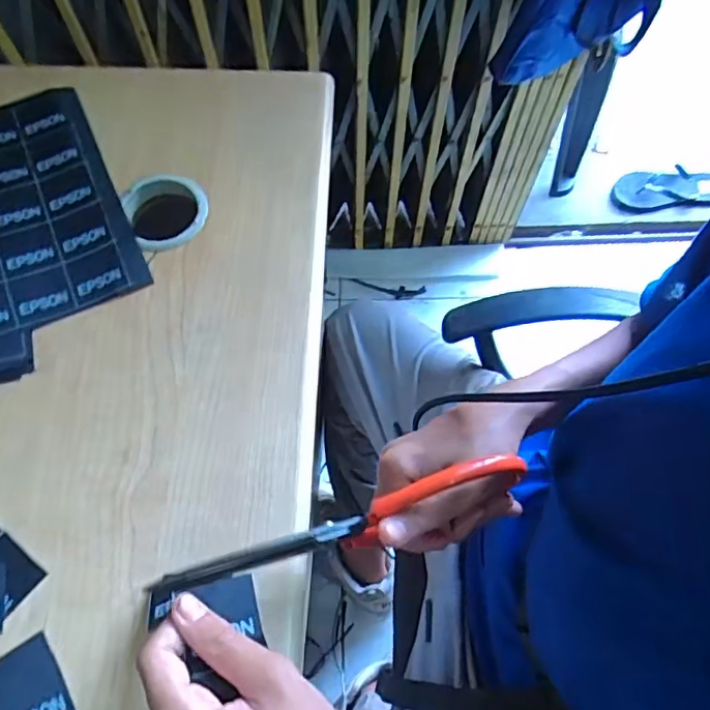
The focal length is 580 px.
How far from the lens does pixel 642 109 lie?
63.34 inches

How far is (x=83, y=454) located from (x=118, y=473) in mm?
28

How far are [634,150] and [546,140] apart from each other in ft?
2.633

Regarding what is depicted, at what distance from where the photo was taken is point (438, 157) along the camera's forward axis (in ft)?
3.559

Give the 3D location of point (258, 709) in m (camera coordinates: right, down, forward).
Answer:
(-0.041, 0.151, 0.241)

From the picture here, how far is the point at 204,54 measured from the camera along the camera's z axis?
89.4cm

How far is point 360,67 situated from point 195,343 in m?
0.675

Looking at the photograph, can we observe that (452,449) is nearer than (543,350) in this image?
Yes

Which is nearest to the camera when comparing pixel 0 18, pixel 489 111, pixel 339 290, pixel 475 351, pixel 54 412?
pixel 54 412

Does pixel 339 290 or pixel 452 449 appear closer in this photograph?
pixel 452 449

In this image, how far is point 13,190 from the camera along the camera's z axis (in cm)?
44.0

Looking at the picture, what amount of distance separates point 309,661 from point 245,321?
79.3cm

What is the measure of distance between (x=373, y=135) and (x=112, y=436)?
803mm

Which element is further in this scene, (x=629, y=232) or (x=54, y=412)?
(x=629, y=232)

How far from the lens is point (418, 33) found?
0.833 meters

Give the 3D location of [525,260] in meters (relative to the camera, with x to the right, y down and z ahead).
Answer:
(0.370, -0.205, 1.275)

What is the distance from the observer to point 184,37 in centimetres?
85.4

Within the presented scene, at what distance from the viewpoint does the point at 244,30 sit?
866 millimetres

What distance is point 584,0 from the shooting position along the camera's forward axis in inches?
27.12

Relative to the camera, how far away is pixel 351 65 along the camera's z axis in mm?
903

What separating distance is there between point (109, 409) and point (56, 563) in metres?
0.098

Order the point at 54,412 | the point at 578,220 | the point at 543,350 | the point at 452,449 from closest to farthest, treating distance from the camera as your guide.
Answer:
the point at 452,449, the point at 54,412, the point at 543,350, the point at 578,220

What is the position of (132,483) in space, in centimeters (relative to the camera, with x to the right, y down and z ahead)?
(-13.6, 7.9, 35.0)
